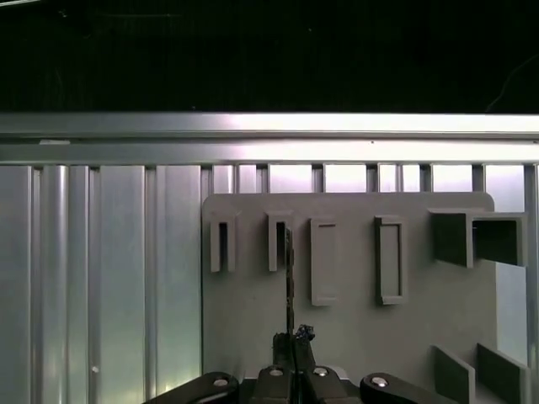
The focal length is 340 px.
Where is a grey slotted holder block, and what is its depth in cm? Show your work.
Location: (444, 309)
Edges: (203, 295), (495, 295)
Size in pixels = 495 − 203 = 292 px
Real size ≈ 20.7 cm
Distance = focal length × real size ÷ size in pixels = 340 × 20.7 ÷ 292 = 24.1 cm
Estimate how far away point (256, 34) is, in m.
0.960
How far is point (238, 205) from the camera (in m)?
0.230
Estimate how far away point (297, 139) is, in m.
0.239
